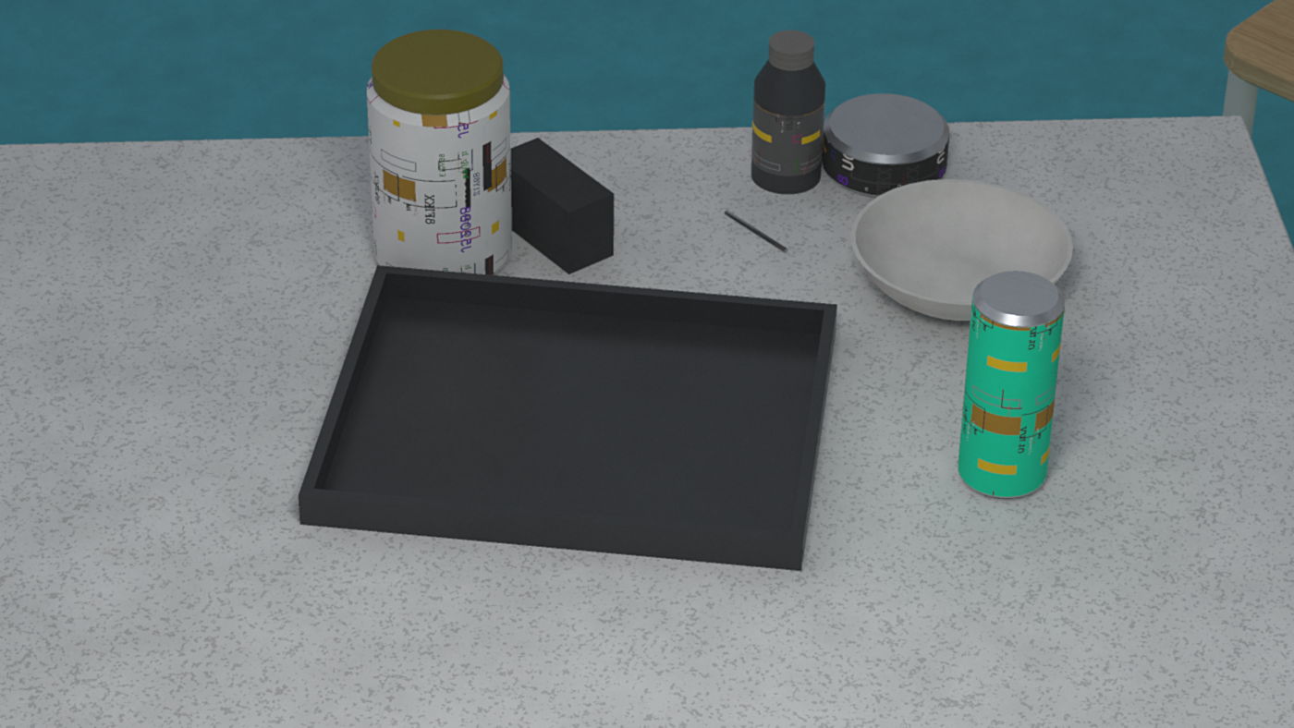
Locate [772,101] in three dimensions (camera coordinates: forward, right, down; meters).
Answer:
(2.173, 0.083, -0.173)

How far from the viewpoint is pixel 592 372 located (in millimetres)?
2046

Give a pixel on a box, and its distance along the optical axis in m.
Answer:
(560, 207), 2.111 m

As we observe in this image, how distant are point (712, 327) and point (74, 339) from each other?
402 mm

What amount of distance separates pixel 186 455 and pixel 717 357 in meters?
0.336

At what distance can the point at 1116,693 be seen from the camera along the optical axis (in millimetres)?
1820

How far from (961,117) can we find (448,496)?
184.9 centimetres

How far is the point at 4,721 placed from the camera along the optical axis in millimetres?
1791

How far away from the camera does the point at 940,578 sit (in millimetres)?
1896

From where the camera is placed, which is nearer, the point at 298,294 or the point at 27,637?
the point at 27,637

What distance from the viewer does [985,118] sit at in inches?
145.59

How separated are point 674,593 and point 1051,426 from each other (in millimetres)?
249

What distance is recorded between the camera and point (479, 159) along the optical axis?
2064 mm

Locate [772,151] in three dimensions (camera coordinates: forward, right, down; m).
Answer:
(2.196, 0.083, -0.141)

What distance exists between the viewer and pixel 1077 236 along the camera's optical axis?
2177mm

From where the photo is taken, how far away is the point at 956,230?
2161 millimetres

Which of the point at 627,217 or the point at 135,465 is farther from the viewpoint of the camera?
the point at 627,217

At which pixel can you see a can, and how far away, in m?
[1010, 383], 1.899 m

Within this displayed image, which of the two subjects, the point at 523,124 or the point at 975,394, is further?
the point at 523,124
